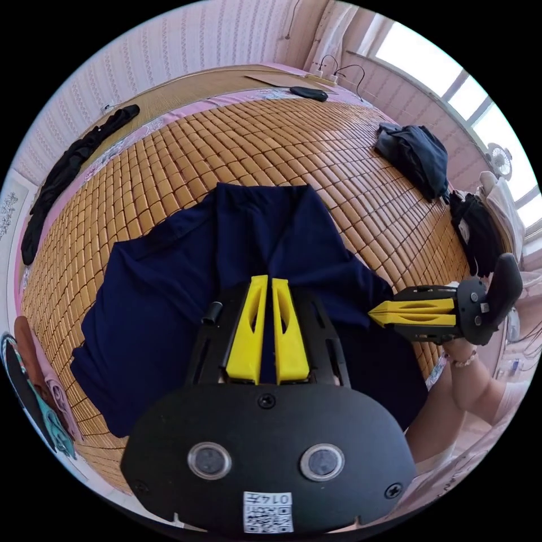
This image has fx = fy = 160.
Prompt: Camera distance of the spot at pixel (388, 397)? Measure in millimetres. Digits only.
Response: 187

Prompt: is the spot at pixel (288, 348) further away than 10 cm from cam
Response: no

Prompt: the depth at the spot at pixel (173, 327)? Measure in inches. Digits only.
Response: 6.9

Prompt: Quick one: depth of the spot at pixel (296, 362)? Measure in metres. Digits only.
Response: 0.065

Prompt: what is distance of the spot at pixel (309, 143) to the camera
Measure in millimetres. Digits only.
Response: 289

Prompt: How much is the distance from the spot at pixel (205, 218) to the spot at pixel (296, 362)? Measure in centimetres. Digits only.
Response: 22.1

